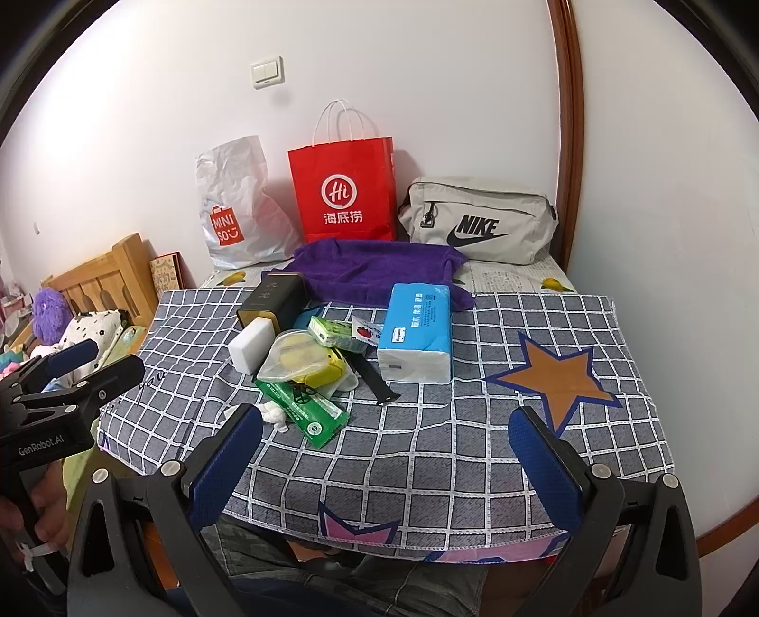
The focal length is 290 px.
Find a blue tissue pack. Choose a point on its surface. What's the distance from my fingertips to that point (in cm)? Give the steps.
Where the fingertips would meet: at (388, 403), depth ≈ 12.9 cm
Blue tissue pack: at (415, 341), depth ≈ 34.8 cm
Forward = object depth − fingertip depth = 34.8 − 12.9 = 21.9 cm
Right of the fingertips ≈ 3.4 cm
Down from the fingertips ≈ -1.4 cm
Straight-line distance = √(forward² + right² + down²) = √(21.9² + 3.4² + (-1.4)²) = 22.2 cm
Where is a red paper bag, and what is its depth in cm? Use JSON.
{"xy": [344, 182], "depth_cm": 60.7}
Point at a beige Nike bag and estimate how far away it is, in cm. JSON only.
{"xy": [488, 219], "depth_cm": 58.9}
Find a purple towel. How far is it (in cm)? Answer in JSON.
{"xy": [359, 273], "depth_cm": 60.5}
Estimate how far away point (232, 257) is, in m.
0.670
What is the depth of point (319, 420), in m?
0.326
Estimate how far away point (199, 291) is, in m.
0.574
